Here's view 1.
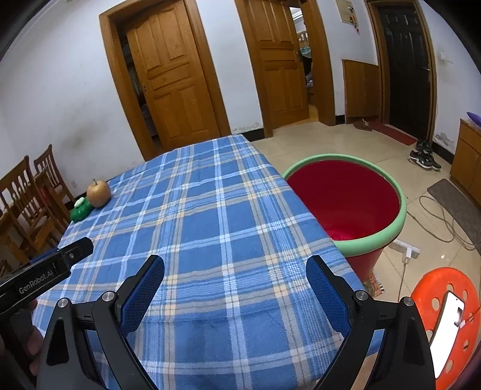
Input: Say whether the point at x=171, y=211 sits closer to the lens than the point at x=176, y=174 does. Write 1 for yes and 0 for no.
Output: 1
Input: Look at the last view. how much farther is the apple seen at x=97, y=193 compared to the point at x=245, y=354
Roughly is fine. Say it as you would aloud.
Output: twenty-four centimetres
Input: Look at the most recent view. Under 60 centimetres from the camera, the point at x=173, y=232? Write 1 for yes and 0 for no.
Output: 1
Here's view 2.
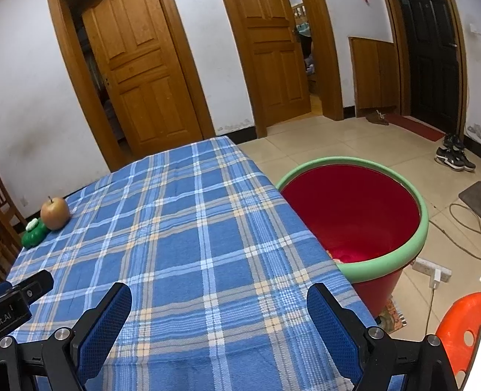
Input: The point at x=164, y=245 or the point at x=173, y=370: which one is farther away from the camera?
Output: the point at x=164, y=245
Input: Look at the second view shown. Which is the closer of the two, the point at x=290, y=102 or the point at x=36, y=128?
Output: the point at x=36, y=128
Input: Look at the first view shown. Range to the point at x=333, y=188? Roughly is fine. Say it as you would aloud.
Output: thirty-nine centimetres
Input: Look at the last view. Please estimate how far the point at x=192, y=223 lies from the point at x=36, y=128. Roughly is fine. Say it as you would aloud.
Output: two hundred thirteen centimetres
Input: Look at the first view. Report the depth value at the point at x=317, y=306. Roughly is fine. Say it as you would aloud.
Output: fourteen centimetres
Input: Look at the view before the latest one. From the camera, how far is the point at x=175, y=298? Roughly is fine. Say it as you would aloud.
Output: seventeen centimetres
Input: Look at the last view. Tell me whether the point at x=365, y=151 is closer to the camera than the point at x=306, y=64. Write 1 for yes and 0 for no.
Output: 1
